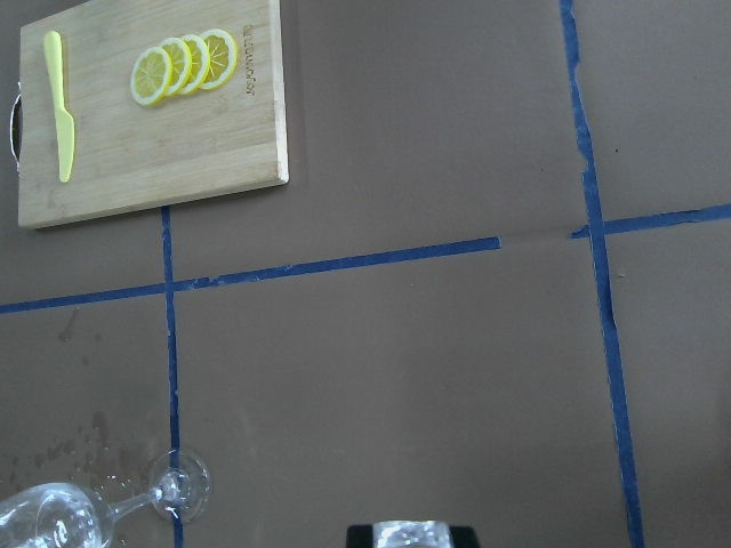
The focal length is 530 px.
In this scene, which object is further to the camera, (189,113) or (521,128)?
(189,113)

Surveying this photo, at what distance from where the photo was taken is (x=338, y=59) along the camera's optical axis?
489 millimetres

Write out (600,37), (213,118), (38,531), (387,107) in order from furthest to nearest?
(213,118)
(387,107)
(600,37)
(38,531)

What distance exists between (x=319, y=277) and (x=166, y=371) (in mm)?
187

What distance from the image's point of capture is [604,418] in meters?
0.389

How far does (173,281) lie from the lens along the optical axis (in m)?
0.529

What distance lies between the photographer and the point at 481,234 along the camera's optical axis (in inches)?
16.95

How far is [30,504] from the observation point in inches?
14.03

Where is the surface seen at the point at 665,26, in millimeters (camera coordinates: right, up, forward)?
(225, 186, 397)

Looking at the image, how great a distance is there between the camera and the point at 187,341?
0.517 m

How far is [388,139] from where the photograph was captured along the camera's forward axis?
465 millimetres

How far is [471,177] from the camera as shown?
17.22 inches

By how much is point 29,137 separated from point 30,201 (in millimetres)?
75

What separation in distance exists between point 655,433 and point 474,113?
28.1cm

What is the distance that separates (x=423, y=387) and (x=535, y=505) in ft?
0.395

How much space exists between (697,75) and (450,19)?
0.650 ft

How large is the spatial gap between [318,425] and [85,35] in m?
0.489

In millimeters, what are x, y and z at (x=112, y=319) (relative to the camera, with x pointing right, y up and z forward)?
(-265, -49, 551)

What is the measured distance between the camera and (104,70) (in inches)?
22.17

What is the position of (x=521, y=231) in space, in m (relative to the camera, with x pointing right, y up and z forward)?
(0.123, 0.033, 0.420)

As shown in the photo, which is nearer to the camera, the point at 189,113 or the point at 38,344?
the point at 189,113

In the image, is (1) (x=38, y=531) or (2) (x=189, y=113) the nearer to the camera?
(1) (x=38, y=531)

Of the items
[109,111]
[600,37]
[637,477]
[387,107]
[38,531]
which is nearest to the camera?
[38,531]
